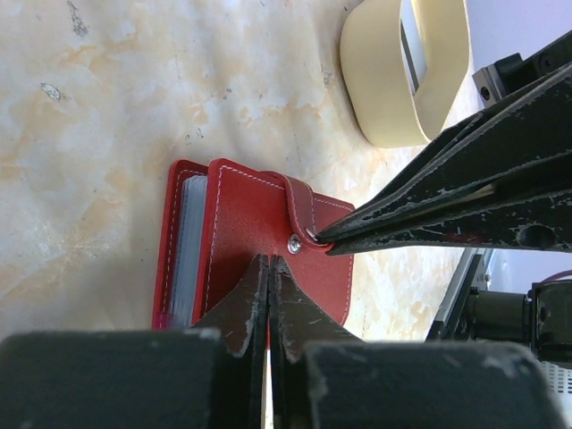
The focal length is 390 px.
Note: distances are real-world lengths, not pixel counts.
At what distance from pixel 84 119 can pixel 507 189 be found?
13.3 cm

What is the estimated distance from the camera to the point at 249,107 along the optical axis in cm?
18.3

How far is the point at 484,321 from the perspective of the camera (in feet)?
1.522

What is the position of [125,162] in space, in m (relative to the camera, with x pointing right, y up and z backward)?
(-0.056, 0.018, -0.131)

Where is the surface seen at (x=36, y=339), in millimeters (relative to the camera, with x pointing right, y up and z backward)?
(-22, -11, -32)

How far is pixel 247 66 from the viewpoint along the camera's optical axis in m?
0.182

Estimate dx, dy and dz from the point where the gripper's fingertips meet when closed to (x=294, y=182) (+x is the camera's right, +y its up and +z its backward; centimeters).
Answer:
(1.0, 3.3, -1.9)

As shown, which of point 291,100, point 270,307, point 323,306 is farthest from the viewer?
point 291,100

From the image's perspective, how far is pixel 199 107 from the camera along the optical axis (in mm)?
158

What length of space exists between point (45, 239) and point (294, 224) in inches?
3.63

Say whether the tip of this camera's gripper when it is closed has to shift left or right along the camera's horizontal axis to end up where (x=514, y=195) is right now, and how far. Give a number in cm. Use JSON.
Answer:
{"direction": "right", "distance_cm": 7.5}

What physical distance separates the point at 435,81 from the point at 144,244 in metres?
0.315

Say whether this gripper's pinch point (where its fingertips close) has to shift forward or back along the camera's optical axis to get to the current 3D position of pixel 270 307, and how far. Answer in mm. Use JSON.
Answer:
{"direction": "back", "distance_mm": 52}

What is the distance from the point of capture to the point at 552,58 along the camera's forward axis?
5.22 inches

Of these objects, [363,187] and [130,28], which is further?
[363,187]

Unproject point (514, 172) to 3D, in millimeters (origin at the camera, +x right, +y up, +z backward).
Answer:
(67, 12, -116)

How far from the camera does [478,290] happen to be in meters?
0.502

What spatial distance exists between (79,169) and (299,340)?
0.090 m

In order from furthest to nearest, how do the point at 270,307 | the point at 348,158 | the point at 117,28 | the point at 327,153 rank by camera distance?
the point at 348,158
the point at 327,153
the point at 117,28
the point at 270,307

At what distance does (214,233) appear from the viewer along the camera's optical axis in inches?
5.14

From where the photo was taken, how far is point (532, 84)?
0.122 meters

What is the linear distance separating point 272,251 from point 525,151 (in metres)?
0.092

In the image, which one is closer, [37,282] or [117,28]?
[37,282]

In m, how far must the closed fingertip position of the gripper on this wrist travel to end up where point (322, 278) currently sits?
0.045

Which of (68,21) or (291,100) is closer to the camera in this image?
(68,21)

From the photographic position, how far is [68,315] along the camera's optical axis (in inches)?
4.52
